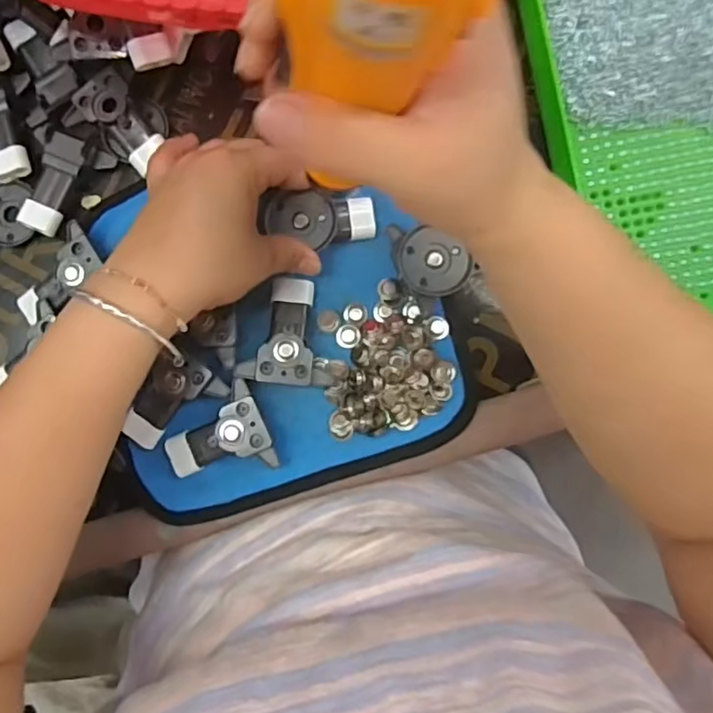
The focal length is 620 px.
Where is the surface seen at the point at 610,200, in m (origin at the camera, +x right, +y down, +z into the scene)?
(0.145, -0.092, 0.381)

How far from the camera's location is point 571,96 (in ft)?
1.229

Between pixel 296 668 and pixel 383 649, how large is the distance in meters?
0.036

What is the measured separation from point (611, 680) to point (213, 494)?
0.742 feet

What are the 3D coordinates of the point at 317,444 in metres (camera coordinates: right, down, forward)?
(-0.027, 0.054, 0.379)

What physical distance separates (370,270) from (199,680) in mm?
239

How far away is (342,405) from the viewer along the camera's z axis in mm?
378

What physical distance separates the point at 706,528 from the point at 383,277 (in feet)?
0.676

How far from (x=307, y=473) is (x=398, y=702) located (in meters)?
0.156

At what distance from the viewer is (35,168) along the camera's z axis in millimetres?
371

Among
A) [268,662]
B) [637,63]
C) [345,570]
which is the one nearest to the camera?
[268,662]

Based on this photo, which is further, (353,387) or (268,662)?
(353,387)

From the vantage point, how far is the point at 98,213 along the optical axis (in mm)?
382

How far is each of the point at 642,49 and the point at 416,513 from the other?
0.293 metres

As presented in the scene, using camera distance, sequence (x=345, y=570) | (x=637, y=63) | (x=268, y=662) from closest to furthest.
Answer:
(x=268, y=662), (x=345, y=570), (x=637, y=63)

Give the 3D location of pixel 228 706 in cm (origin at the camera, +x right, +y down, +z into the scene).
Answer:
(-5.3, 13.8, 24.3)

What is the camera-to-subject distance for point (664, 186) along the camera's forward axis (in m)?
0.382

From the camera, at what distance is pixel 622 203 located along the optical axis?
1.248ft

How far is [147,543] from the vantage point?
14.65 inches

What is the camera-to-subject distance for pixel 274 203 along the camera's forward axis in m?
0.359

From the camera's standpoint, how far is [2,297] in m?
0.378

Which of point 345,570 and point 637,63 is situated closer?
point 345,570

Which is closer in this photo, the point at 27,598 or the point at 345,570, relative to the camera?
the point at 27,598
